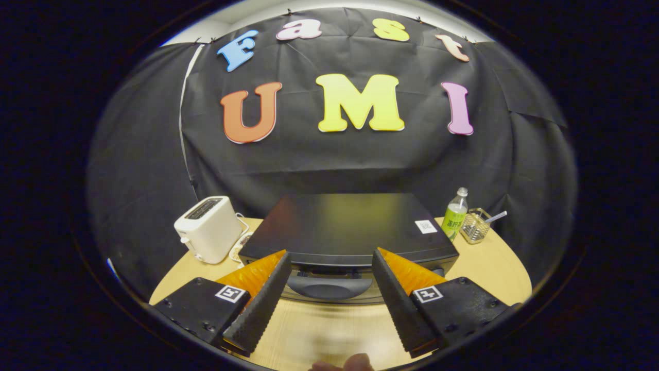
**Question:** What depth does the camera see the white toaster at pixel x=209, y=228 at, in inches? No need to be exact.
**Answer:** 13 inches

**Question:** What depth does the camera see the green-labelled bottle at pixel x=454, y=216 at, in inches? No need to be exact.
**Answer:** 13 inches

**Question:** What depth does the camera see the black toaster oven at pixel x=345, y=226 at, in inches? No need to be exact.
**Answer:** 10 inches

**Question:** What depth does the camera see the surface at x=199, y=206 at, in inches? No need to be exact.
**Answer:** 15 inches

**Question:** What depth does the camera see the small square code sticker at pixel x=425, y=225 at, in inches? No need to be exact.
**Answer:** 9 inches

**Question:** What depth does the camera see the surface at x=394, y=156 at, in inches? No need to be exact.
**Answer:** 25 inches

